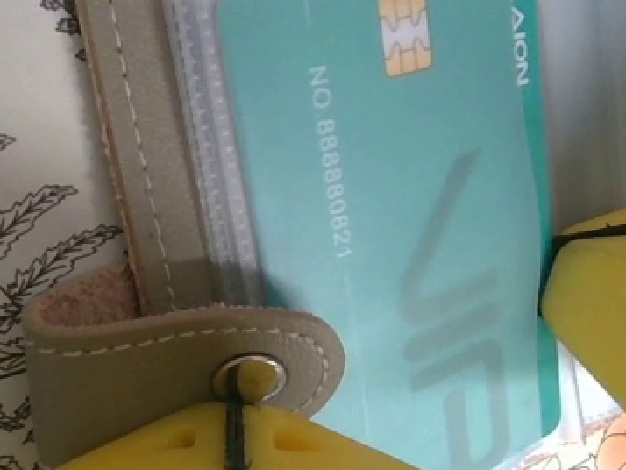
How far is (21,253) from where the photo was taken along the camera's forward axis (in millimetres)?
79

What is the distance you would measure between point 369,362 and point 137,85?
5.2 cm

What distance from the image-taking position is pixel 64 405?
7.5 centimetres

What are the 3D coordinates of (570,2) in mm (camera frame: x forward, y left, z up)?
(118, -43, 39)

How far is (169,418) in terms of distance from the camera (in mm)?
84

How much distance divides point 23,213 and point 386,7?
0.183 feet

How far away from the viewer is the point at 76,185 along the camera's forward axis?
82 millimetres

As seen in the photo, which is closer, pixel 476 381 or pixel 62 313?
pixel 62 313

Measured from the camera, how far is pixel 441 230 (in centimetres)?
10.7

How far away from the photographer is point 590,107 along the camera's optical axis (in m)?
0.127

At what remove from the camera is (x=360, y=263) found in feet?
0.325

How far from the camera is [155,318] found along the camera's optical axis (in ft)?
0.253

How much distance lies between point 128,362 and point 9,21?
4.2 cm

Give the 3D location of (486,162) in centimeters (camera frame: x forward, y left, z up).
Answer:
(10.9, -2.6, 1.1)

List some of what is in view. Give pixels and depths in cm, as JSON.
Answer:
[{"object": "card holder", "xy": [130, 137], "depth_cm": 8.2}, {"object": "teal credit card", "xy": [390, 225], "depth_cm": 10.1}]

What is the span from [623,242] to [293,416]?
0.204 ft

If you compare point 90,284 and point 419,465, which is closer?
point 90,284

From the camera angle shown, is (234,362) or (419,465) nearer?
(234,362)
